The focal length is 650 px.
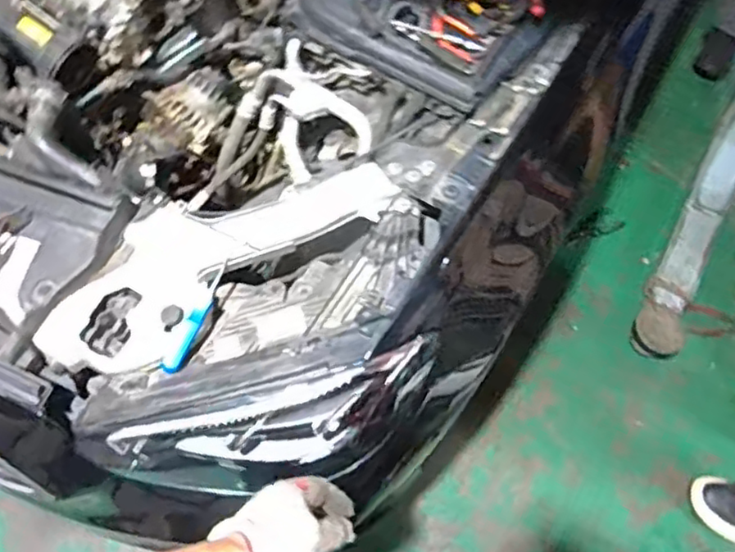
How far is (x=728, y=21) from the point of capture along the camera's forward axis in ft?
6.321

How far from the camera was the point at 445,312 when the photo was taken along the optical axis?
92.2 centimetres

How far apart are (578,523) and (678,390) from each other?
42.6 cm

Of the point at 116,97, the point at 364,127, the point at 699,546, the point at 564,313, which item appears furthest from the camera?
the point at 564,313

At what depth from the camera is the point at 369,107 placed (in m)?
0.965

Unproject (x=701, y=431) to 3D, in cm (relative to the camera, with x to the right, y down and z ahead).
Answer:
(78.7, 36.4, 157.4)

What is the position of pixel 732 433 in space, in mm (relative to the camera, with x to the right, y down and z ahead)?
(841, 359, 1539)

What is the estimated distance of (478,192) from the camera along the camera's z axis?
872mm

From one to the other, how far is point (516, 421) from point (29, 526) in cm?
113.8

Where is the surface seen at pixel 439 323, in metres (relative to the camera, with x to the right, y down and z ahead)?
(0.101, 0.065, 0.918)

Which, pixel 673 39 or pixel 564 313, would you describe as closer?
pixel 564 313

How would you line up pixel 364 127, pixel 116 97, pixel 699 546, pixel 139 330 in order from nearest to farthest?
pixel 139 330, pixel 364 127, pixel 116 97, pixel 699 546

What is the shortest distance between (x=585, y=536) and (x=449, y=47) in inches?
42.25

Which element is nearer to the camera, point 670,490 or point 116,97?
point 116,97

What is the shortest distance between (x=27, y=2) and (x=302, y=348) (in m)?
0.750

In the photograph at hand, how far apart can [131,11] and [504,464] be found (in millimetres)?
1197

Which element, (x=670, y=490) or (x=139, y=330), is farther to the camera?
(x=670, y=490)

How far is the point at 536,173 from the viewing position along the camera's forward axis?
89.4 centimetres

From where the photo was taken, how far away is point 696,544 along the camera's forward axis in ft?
4.794

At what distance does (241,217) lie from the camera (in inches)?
35.19

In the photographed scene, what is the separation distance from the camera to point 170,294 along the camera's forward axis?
0.854 m

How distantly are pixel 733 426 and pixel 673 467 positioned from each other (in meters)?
0.169

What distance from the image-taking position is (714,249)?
5.334 ft
